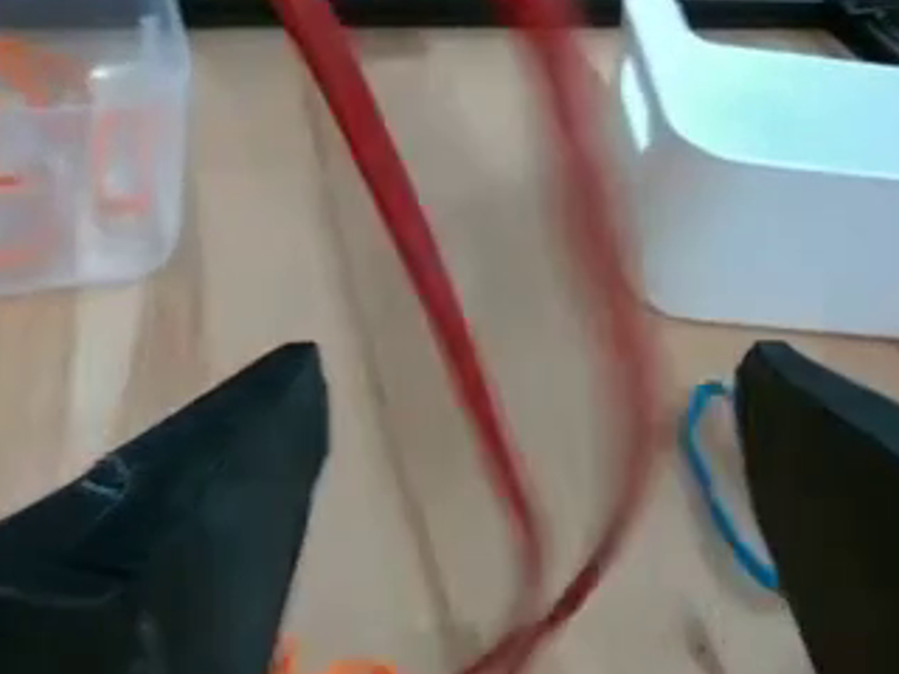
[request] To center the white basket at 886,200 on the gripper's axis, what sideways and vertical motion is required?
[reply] right 13.7cm / down 4.6cm
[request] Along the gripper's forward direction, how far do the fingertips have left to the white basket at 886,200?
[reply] 20.5cm
